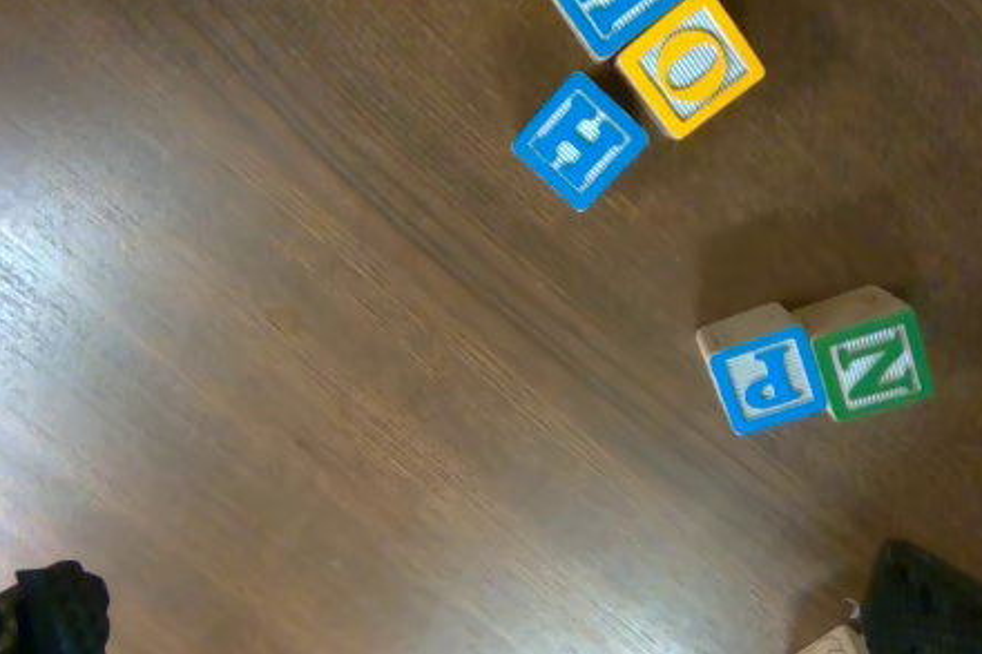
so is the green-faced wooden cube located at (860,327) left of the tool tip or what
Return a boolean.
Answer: False
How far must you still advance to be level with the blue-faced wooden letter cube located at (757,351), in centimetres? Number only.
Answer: 13.0
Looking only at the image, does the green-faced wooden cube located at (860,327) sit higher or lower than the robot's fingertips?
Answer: Higher
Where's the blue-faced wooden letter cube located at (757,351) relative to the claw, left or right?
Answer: right
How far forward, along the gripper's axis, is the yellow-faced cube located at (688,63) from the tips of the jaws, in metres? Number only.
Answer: 0.148
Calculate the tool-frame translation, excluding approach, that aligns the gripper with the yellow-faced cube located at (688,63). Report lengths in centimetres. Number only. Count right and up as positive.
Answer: 6.4, 5.3
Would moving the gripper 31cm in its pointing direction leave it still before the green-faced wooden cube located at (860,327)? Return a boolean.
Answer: False
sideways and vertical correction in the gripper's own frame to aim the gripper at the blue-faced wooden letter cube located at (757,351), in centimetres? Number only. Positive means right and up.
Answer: 9.1, -2.9
